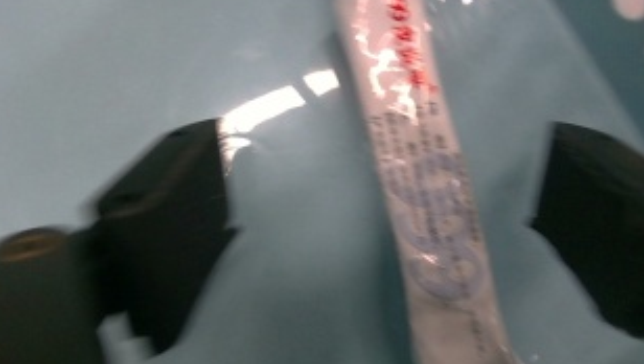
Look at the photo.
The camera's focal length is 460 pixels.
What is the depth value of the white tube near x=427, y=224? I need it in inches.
Roughly 3.7 in

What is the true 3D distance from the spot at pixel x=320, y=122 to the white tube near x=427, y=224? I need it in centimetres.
Roughly 3.9 cm

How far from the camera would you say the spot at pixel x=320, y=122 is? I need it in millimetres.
Roughly 116 mm

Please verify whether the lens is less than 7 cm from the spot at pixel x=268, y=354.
No

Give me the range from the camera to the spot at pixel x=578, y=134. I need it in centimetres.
Roughly 8.7 cm

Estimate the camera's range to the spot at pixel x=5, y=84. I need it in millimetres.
Roughly 120 mm

